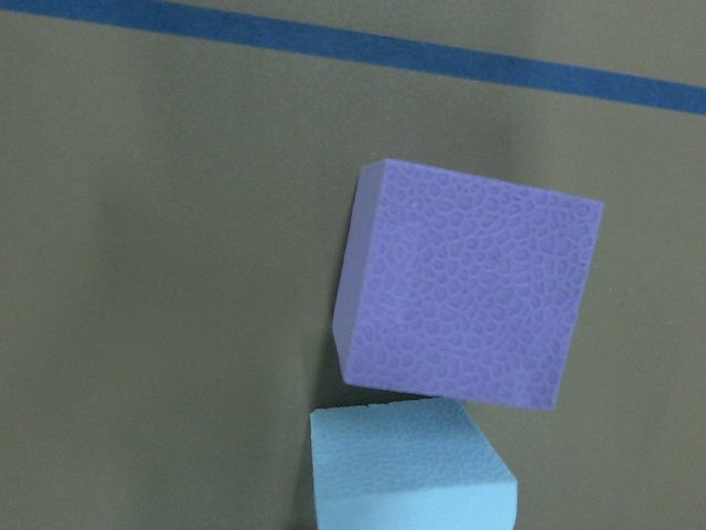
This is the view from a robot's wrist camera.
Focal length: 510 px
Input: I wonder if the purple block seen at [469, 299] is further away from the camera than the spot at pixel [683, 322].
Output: No
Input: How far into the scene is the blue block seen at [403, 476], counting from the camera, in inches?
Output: 6.0
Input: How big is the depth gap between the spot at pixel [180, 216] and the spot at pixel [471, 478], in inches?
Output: 1.3
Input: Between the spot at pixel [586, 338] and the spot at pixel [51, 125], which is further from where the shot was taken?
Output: spot at pixel [586, 338]
